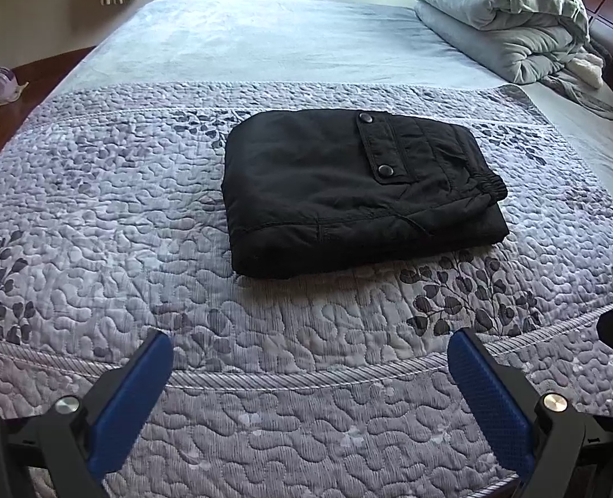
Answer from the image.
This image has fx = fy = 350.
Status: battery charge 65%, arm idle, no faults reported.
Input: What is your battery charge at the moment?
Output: My battery charge is at 65%.
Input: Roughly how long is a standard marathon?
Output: About 42.2 kilometres.
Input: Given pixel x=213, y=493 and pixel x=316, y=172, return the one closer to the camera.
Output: pixel x=213, y=493
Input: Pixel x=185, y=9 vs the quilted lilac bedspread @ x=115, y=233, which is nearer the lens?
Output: the quilted lilac bedspread @ x=115, y=233
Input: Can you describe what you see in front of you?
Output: I see a bed covered with a quilted, greyish-purple spread that has a dark leaf pattern. A folded black garment with snap buttons lies on it, and some bunched-up pale bedding sits at the far right. The two blue-padded fingers of my gripper are visible at the bottom of the view.
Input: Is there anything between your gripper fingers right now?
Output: No, my gripper is open and isn't holding anything.
